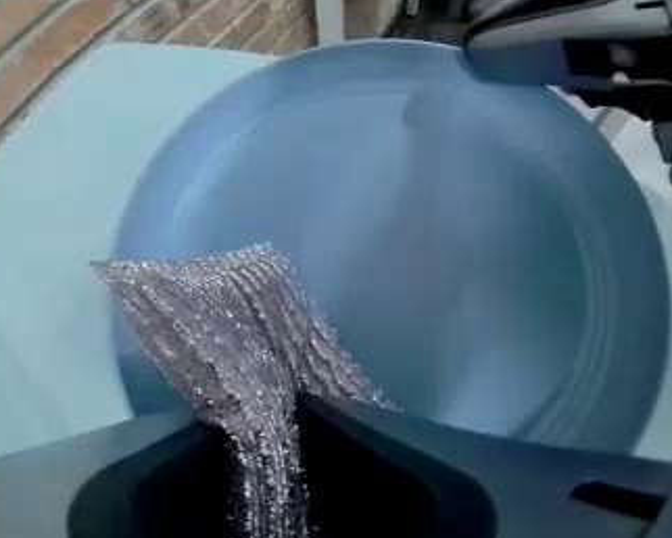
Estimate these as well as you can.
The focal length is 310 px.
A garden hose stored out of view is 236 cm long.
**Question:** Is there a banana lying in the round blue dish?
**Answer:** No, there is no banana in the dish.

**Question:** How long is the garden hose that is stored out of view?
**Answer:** 236 cm

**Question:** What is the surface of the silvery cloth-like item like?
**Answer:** Glittery, with ridged folds

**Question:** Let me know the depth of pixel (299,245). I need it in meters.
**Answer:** 0.153 m

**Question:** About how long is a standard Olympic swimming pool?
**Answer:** 50 metres

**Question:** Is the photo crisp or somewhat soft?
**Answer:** It is somewhat soft, with fine details looking smeared.

